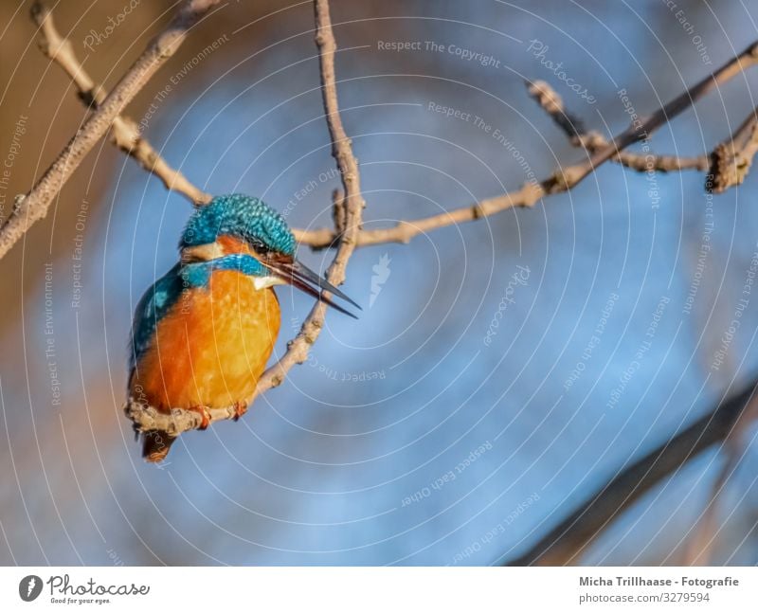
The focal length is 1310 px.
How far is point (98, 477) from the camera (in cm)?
53.4
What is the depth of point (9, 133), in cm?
52.5
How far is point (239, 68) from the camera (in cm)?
54.3
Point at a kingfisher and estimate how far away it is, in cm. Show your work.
Pixel: (215, 313)
Edges: (143, 457), (272, 208)
Apparent span = sqrt((272 - 143)**2 + (457 - 208)**2) = 280 px
True span ~ 10.4 cm
Distance = focal length * true span / apparent span = 1310 * 10.4 / 280 = 48.7 cm
